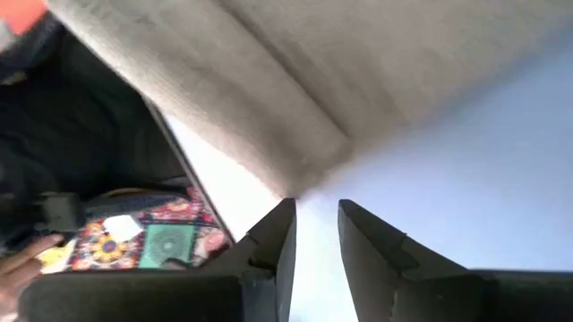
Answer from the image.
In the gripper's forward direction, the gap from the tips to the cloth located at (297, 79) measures 4.0 cm.
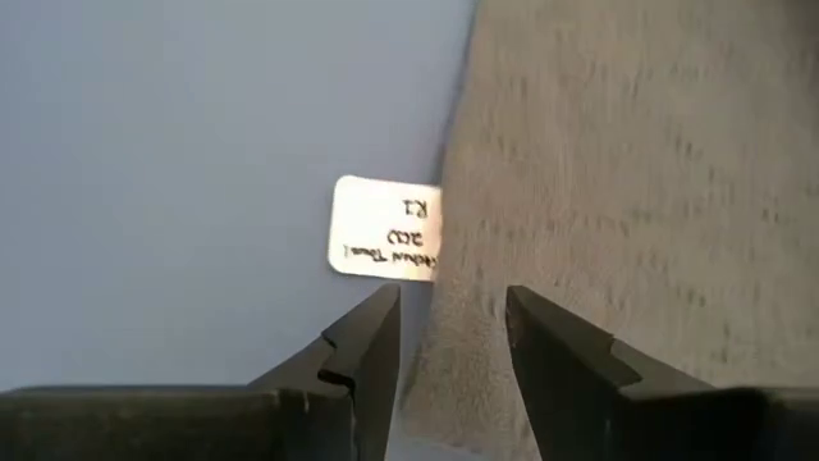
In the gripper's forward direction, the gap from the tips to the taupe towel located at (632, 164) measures 7.3 cm.
